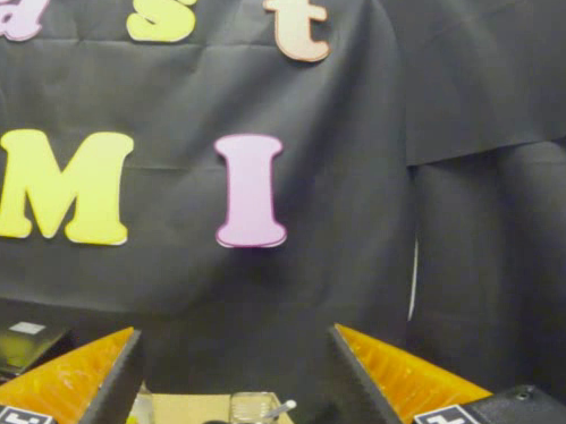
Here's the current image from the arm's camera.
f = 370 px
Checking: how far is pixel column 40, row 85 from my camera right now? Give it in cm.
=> 72.5 centimeters
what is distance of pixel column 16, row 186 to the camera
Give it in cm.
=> 70.0 centimeters
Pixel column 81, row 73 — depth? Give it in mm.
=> 770 millimeters
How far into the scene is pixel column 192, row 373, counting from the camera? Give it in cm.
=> 78.2 centimeters
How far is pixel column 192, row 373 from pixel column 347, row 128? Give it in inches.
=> 32.2 inches
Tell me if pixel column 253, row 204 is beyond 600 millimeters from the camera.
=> Yep
